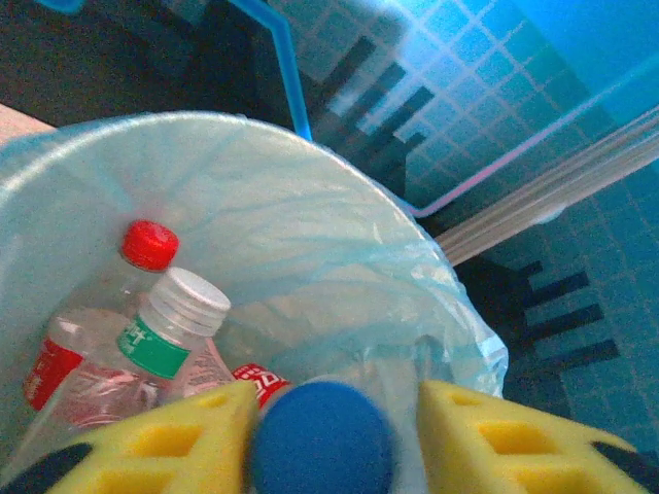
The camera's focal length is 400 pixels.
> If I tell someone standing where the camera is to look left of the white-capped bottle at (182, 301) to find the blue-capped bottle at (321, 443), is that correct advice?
No
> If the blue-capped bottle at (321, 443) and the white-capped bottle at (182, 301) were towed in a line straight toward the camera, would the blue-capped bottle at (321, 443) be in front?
Yes
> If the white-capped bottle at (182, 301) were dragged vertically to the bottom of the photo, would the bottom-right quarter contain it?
No
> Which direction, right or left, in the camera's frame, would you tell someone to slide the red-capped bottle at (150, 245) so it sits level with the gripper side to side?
Right
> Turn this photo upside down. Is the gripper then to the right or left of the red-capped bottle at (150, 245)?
Left
